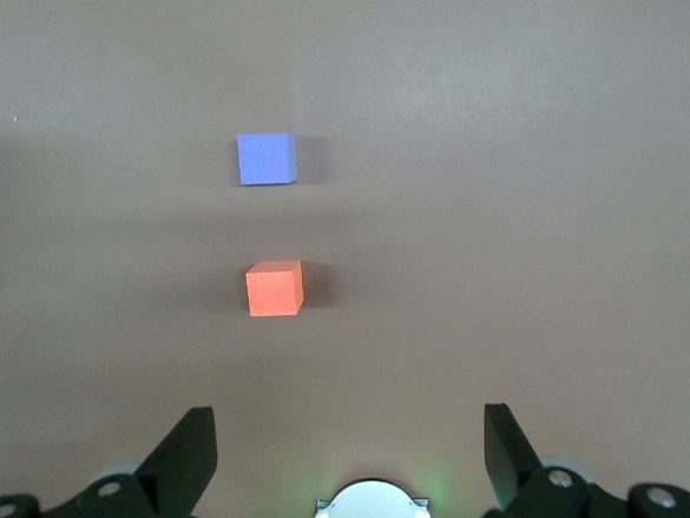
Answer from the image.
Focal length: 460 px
### Needed: the hand-frame displacement taking the fingertips to the blue block located at (265, 155).
Left by 12.4 cm, up by 12.4 cm and forward by 40.6 cm

### remaining TCP advance to the orange block located at (274, 282)?
About 42.6 cm

### How big is the sideways gap from the hand to the orange block located at (274, 282), and which way?
Left by 12.2 cm

